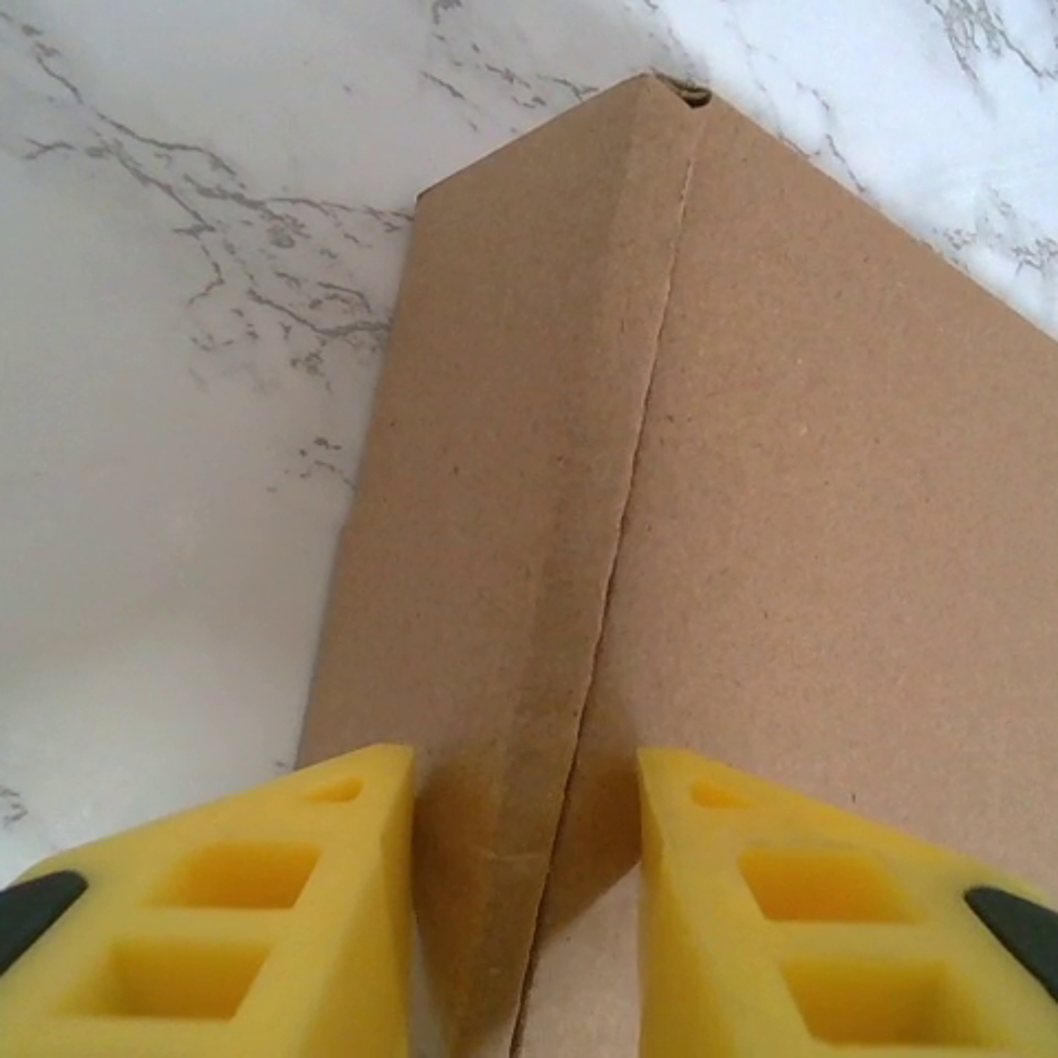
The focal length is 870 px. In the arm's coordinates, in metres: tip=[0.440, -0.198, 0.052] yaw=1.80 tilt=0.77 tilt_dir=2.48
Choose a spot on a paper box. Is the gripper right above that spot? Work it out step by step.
Paper box: at (873, 508)
Where the gripper would land: (526, 794)
Error right in the picture: about 0.058 m
Error up in the picture: about 0.031 m
Picture right, in the arm's axes = (cos(yaw), sin(yaw)) = (cos(1.80), sin(1.80)) = (-0.227, 0.974)
Picture up, in the arm's axes = (-sin(yaw), cos(yaw)) = (-0.974, -0.227)
Move = error right * picture right + error up * picture up = 0.058 * (-0.227, 0.974) + 0.031 * (-0.974, -0.227) = (-0.043, 0.049) m
Goal = tip + move = (0.440, -0.198) + (-0.043, 0.049) = (0.397, -0.149) m
Length of the move = sqrt((-0.043)^2 + 0.049^2) = 0.065 m
Lined up (within 0.02 m)? 0.065 >= 0.02, so no
